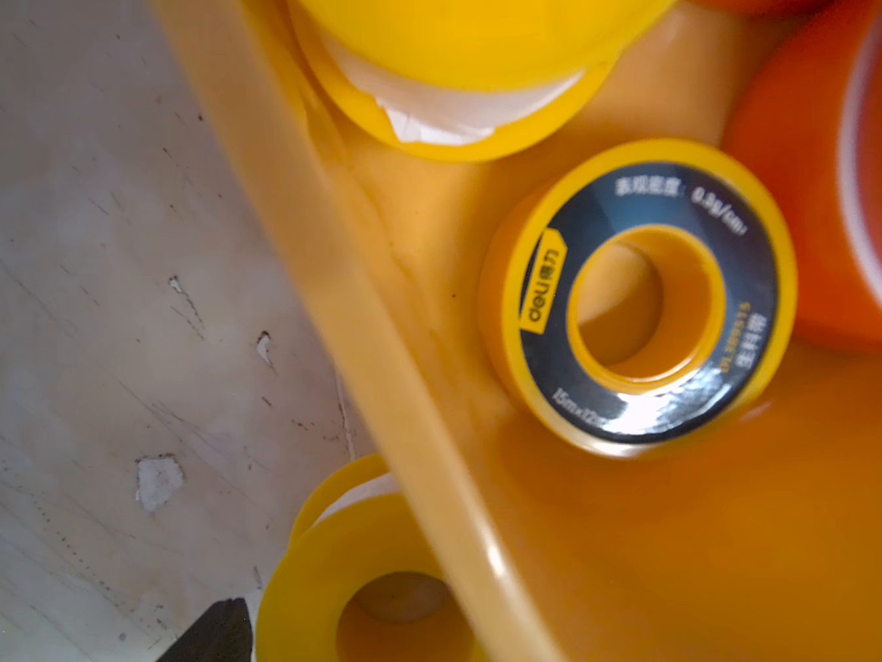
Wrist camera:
TCP to the yellow sealing tape spool near (636, 300) along tool axis: 0.030 metres
side offset from the gripper to the yellow sealing tape spool near (636, 300): right 0.052 metres
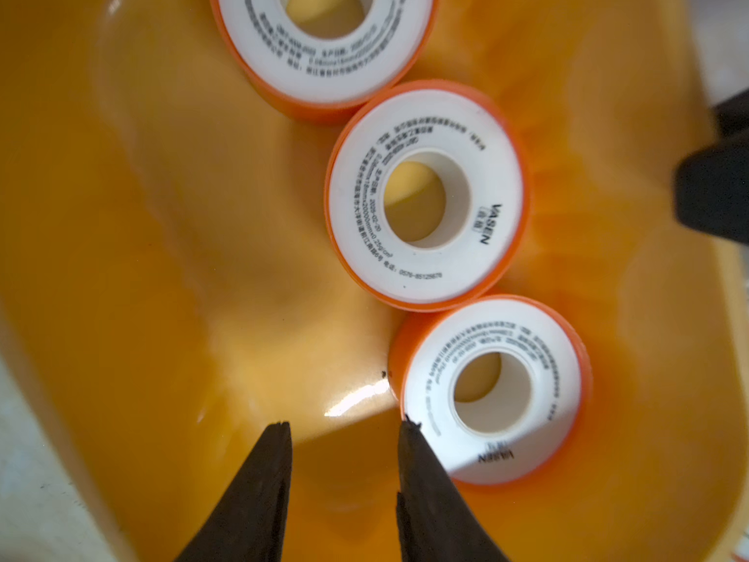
TCP to the shallow orange-yellow plastic storage box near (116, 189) along tool axis: 0.049 metres
side offset from the gripper to the shallow orange-yellow plastic storage box: left 0.076 metres
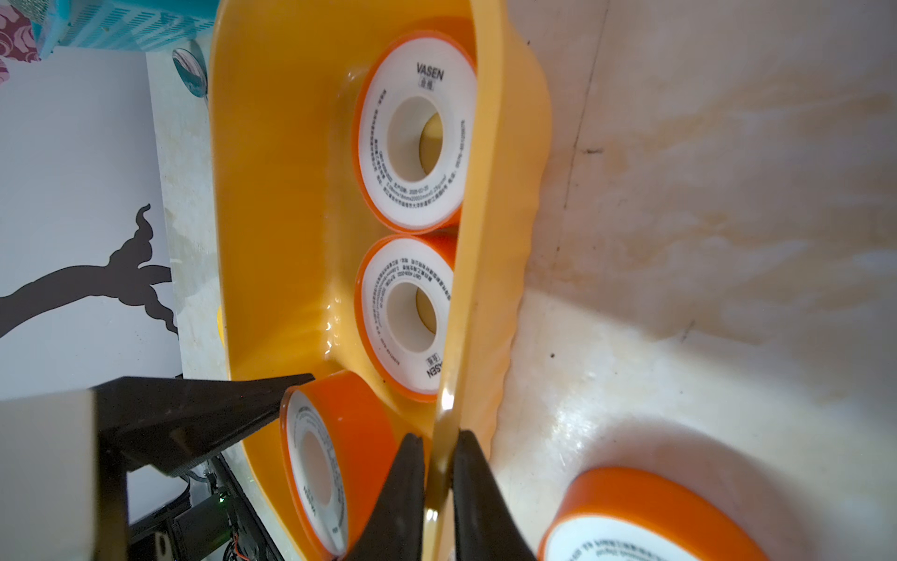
TCP to the orange-and-white roll near (403, 283) along tool axis: 0.068 metres
side offset from the gripper to the orange roll near (341, 437): left 0.039 metres
